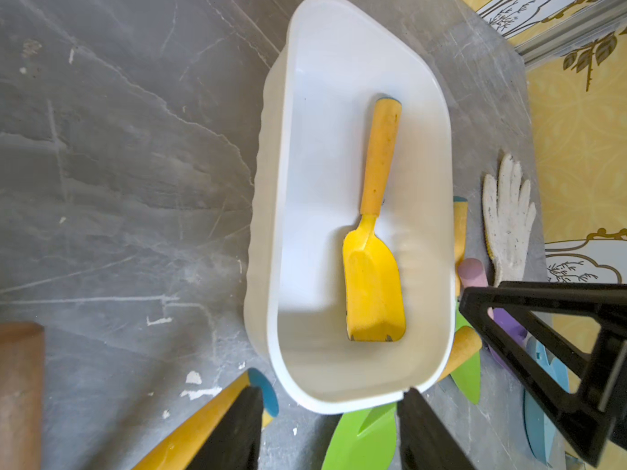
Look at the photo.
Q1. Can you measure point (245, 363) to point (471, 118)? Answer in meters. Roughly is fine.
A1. My estimate is 0.42 meters.

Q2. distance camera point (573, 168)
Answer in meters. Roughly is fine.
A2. Close to 0.55 meters.

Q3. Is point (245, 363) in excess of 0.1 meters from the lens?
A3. Yes.

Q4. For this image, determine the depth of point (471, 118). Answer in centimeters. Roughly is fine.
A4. Estimated at 42 centimeters.

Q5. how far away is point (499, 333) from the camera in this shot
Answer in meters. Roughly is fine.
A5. The depth is 0.15 meters.

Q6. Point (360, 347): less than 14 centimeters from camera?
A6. No.

